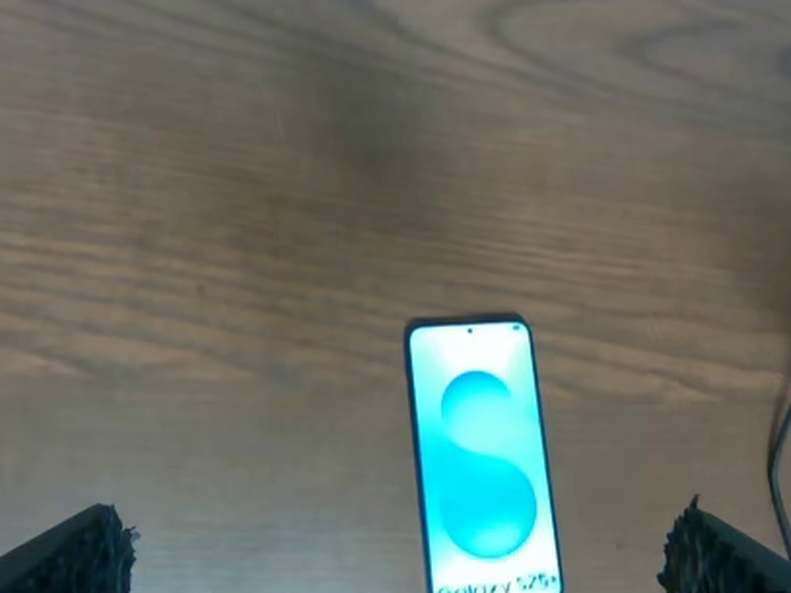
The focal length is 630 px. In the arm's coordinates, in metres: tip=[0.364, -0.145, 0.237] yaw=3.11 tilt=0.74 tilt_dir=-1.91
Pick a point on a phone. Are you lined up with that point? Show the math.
Phone: pixel (473, 393)
Where the gripper would land if lowered straight down: (276, 493)
Offset right in the picture ≈ 0.104 m
Offset up in the picture ≈ 0.054 m
Picture right, in the arm's axes = (cos(yaw), sin(yaw)) = (cos(3.11), sin(3.11)) = (-1.000, 0.032)
Picture up, in the arm's axes = (-sin(yaw), cos(yaw)) = (-0.032, -1.000)
Move = offset right × picture right + offset up × picture up = 0.104 × (-1.000, 0.032) + 0.054 × (-0.032, -1.000) = (-0.106, -0.051) m
New position = tip + move = (0.364, -0.145) + (-0.106, -0.051) = (0.258, -0.196) m
Distance to move = √((-0.106)² + (-0.051)²) = 0.118 m
Lined up (within 0.02 m)? 0.118 ≥ 0.02, so no
